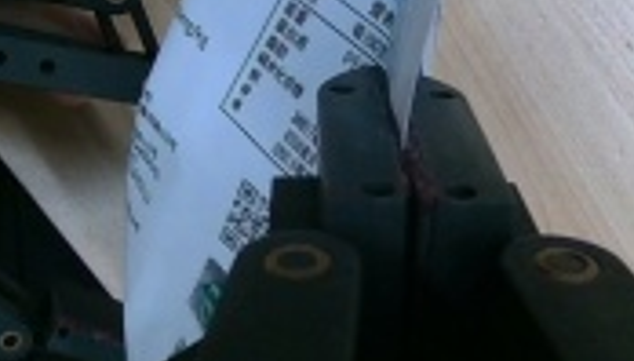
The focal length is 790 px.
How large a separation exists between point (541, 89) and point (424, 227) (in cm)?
20.2

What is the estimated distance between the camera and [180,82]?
0.137m

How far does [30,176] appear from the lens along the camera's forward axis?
0.267 m

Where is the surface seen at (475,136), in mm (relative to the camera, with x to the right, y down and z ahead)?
(19, -5, 97)

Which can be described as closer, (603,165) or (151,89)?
(151,89)

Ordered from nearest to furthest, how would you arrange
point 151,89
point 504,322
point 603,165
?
point 504,322
point 151,89
point 603,165

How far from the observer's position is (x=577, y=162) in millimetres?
277

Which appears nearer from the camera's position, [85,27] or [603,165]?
[85,27]

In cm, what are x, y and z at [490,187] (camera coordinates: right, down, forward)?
(1.8, 0.1, 8.5)

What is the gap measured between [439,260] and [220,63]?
2.50 inches

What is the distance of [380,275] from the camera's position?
0.275ft

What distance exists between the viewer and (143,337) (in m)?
0.156

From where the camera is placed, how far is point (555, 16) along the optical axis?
0.265 m

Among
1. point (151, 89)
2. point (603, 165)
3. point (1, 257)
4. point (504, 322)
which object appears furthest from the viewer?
point (1, 257)

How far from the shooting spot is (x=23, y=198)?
0.324 meters

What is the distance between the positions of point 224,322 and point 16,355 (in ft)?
0.432

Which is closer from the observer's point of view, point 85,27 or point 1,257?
point 85,27

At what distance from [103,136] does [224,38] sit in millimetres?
146

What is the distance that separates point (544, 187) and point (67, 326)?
0.551 feet

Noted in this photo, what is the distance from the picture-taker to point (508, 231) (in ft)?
0.271

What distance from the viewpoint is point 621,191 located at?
0.918 ft

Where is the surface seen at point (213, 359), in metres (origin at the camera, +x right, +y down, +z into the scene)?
(-0.008, 0.014, 0.063)

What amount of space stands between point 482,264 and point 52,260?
0.900 feet
